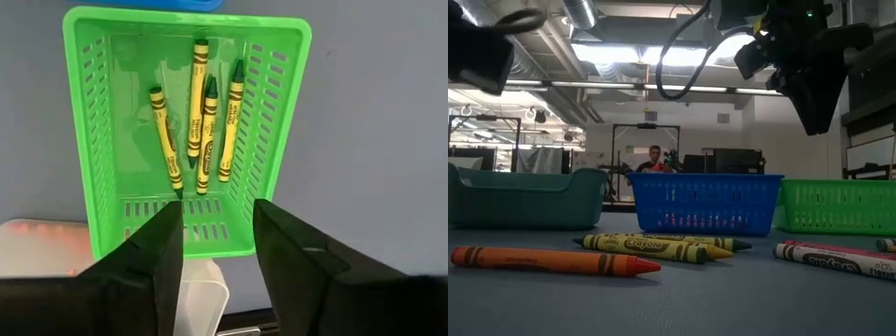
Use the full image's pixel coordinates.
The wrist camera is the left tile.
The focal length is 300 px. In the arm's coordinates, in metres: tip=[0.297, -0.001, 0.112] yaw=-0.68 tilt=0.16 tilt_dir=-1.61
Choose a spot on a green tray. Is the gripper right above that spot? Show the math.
Green tray: pixel (184, 131)
Spot straight below the gripper: (187, 117)
Gap right in the picture ≈ -0.001 m
Gap up in the picture ≈ -0.012 m
Picture right, in the arm's axes = (cos(yaw), sin(yaw)) = (cos(-0.68), sin(-0.68)) = (0.778, -0.629)
Picture up, in the arm's axes = (-sin(yaw), cos(yaw)) = (0.629, 0.778)
Move = gap right · picture right + gap up · picture up = -0.001 · (0.778, -0.629) + (-0.012) · (0.629, 0.778) = (-0.008, -0.009) m
Goal = tip + move = (0.297, -0.001) + (-0.008, -0.009) = (0.289, -0.010) m
Length of the move = √((-0.008)² + (-0.009)²) = 0.012 m
Lined up (within 0.02 m)? 0.012 < 0.02, so yes
